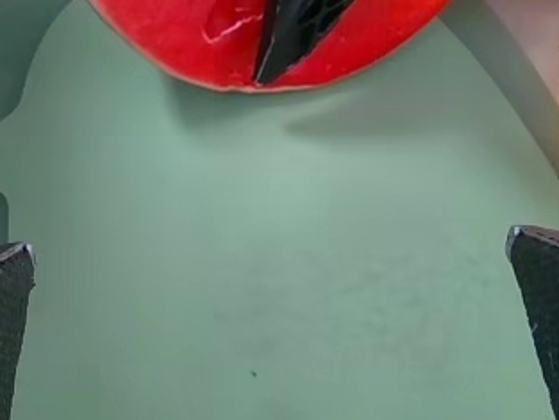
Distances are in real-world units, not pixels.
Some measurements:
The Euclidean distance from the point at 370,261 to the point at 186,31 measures 9 centimeters.
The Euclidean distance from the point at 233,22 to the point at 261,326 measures 9 centimeters.
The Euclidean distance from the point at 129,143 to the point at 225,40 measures 5 centimeters.
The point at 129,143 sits 23 centimeters from the camera.
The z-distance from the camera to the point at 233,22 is 22 centimeters.
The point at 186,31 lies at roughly 22 centimeters from the camera.
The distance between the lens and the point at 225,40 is 22 centimeters.
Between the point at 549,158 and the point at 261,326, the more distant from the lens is the point at 549,158.
